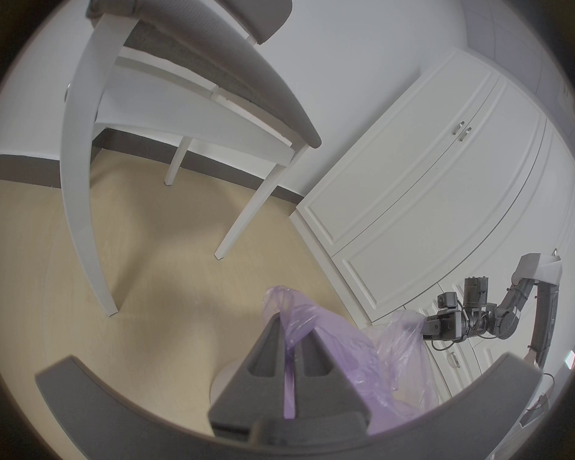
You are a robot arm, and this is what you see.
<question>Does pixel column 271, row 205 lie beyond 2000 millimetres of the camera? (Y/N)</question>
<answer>N</answer>
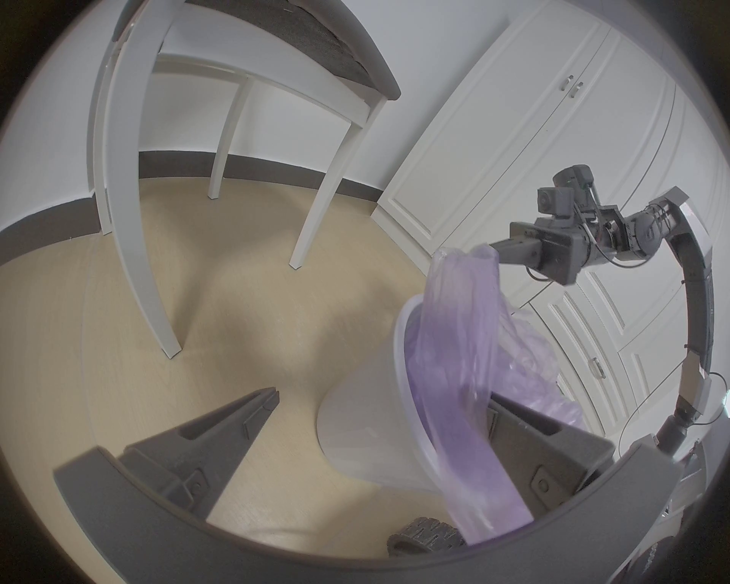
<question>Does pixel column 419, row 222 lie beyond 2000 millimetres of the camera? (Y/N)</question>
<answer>N</answer>
